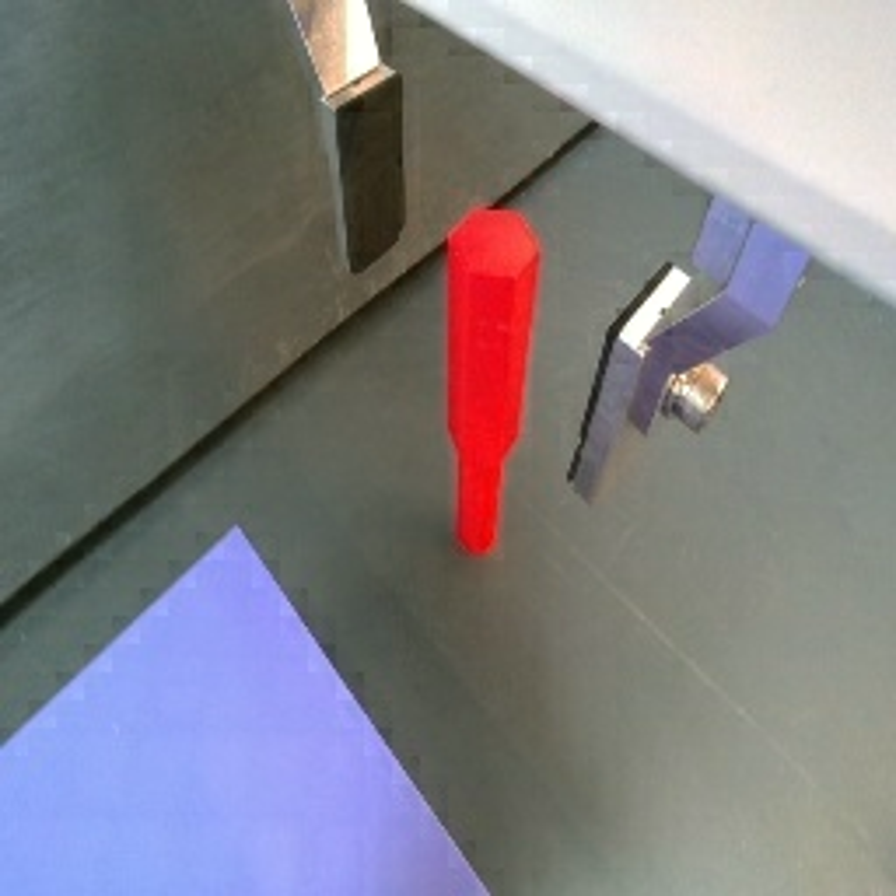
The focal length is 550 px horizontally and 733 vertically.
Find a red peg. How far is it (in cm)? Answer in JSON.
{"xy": [491, 253], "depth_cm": 13.0}
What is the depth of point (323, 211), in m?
0.250
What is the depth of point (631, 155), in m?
0.334
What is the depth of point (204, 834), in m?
0.114
